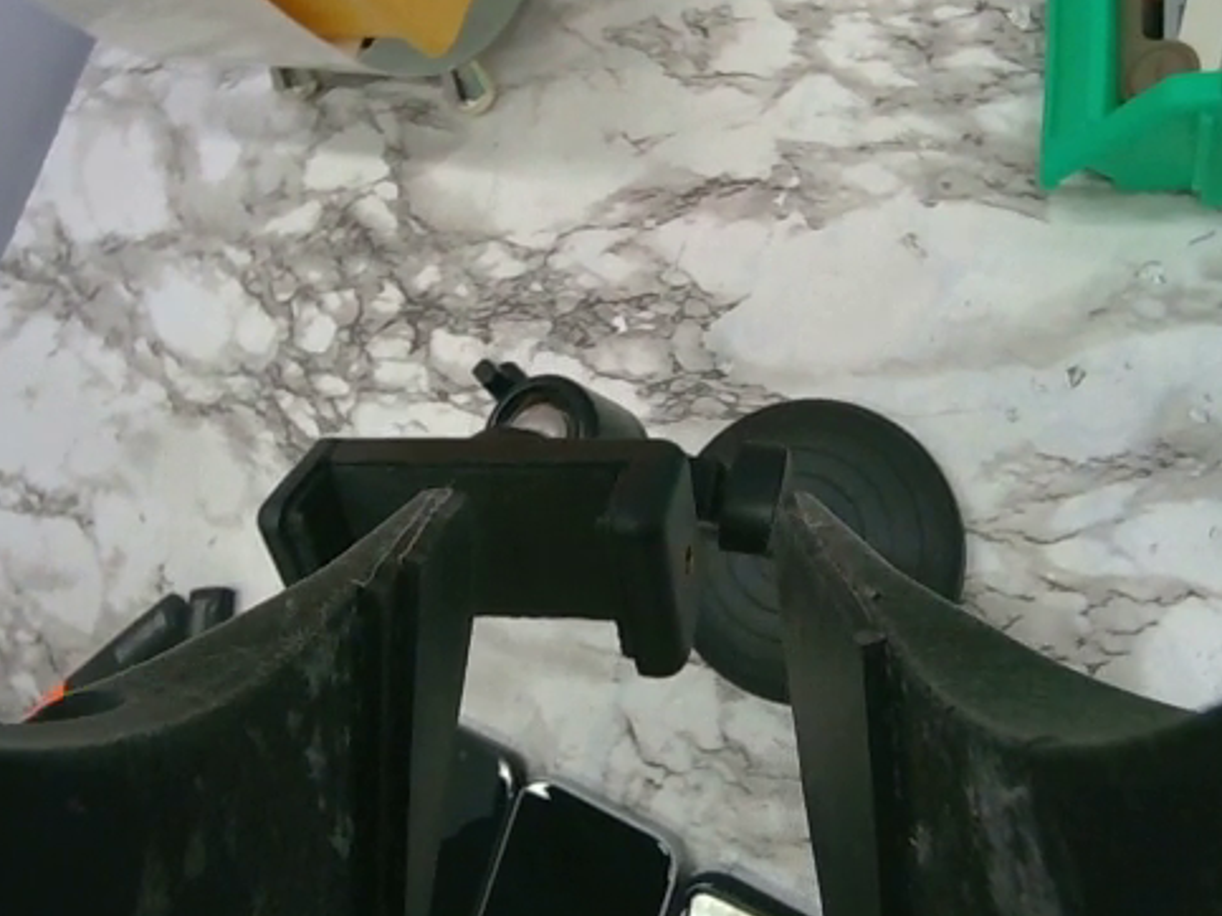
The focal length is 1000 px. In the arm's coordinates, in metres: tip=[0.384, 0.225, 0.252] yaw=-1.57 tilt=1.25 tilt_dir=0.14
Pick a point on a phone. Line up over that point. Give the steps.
Phone: pixel (580, 899)
Where the gripper would land: (635, 526)
Error right in the image ≈ -0.127 m
Error up in the image ≈ -0.084 m
Image right, in the arm's axes = (cos(yaw), sin(yaw)) = (cos(-1.57), sin(-1.57)) = (0.001, -1.000)
Image up, in the arm's axes = (-sin(yaw), cos(yaw)) = (1.000, 0.001)
Move = error right × image right + error up × image up = -0.127 × (0.001, -1.000) + (-0.084) × (1.000, 0.001) = (-0.084, 0.127) m
Target = tip + move = (0.384, 0.225) + (-0.084, 0.127) = (0.300, 0.352) m
Length of the move = √((-0.084)² + 0.127²) = 0.152 m
Lined up already (within 0.02 m)? 0.152 ≥ 0.02, so no
